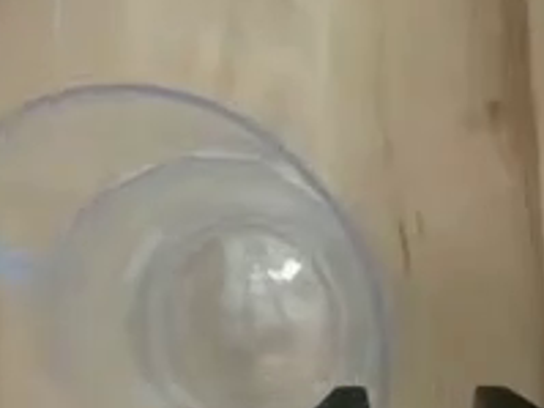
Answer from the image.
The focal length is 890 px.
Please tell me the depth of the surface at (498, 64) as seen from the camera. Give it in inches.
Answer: 8.1
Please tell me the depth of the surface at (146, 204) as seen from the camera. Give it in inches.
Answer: 8.6
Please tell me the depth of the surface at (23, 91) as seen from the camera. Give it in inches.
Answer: 9.0
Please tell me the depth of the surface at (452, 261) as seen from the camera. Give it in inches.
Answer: 8.0
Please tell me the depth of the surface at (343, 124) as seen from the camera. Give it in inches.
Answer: 8.3
